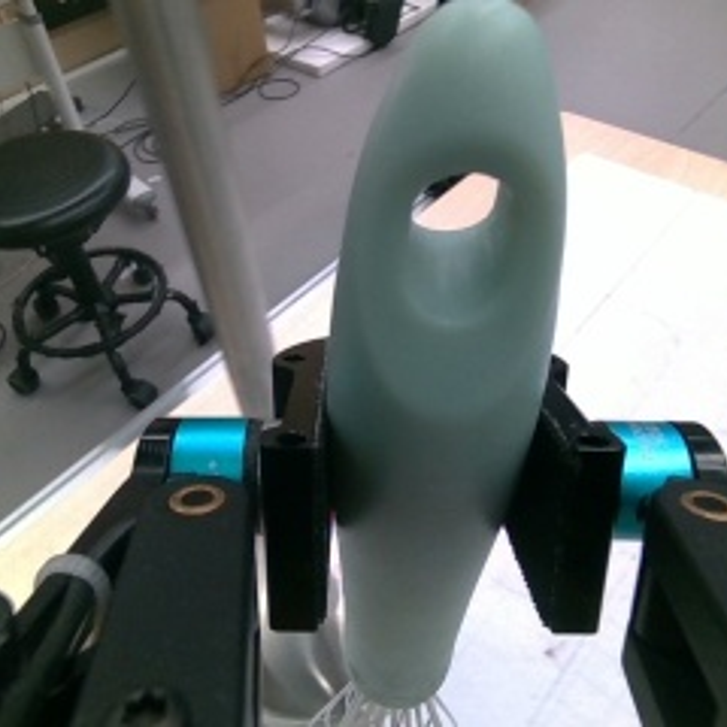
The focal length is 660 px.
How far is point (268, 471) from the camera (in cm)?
8.4
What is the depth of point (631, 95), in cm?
203.5
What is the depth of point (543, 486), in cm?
8.9
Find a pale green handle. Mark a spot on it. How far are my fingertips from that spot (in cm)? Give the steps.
Where the fingertips would meet: at (408, 400), depth ≈ 11.2 cm
Pale green handle: at (443, 295), depth ≈ 8.0 cm
Ahead = object depth - fingertip depth = 8.0 - 11.2 = -3.2 cm
Right of the fingertips ≈ 0.1 cm
Down from the fingertips ≈ -1.5 cm
Distance = √(ahead² + right² + down²) = √((-3.2)² + 0.1² + (-1.5)²) = 3.5 cm
